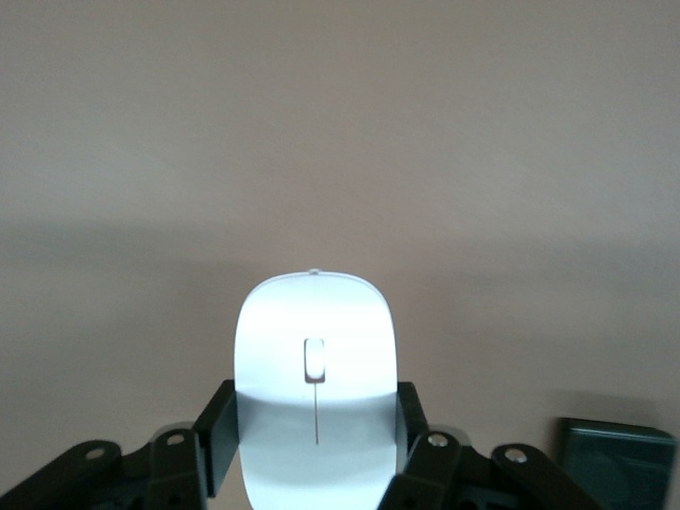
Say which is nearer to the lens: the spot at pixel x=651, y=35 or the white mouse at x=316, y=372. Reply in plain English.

Looks like the white mouse at x=316, y=372.

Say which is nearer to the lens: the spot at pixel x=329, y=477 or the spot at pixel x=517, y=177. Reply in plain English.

Looks like the spot at pixel x=329, y=477.

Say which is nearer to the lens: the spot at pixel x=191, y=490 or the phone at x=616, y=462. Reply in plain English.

Looks like the spot at pixel x=191, y=490.

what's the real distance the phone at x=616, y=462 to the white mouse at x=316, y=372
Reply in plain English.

They're about 254 mm apart.

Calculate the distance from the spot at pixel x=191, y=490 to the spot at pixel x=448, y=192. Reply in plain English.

My estimate is 229 mm.

